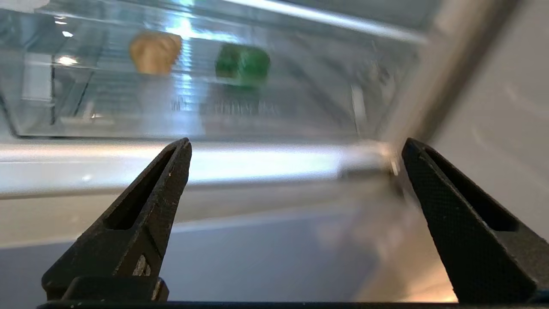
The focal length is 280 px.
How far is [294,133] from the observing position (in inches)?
14.54

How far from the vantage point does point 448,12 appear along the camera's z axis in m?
0.322

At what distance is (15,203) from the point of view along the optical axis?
25.2 centimetres

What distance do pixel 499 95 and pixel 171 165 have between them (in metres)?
0.316

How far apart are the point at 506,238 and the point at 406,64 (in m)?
0.343

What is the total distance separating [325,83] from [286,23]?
0.296 feet

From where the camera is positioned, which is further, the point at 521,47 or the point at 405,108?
the point at 405,108

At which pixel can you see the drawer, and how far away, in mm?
(107, 107), 276 mm

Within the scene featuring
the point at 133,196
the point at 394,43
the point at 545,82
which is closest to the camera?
the point at 133,196

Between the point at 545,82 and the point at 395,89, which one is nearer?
the point at 545,82

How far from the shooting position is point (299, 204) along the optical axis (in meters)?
0.355

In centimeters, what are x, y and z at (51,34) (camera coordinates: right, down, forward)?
(-18.4, -10.1, 22.8)

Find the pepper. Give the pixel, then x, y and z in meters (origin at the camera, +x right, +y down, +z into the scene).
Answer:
(242, 65), at (-0.033, -0.098, 0.296)

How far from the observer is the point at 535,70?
0.786 feet

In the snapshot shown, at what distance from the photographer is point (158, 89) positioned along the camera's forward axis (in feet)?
0.926

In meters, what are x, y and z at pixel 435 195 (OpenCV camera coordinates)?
(0.058, 0.014, 0.098)

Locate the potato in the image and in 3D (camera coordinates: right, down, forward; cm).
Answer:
[155,51], at (-11.2, -9.9, 26.1)

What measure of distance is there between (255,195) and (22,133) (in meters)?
0.243

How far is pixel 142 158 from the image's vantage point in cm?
30.2

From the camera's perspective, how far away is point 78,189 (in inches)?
11.18
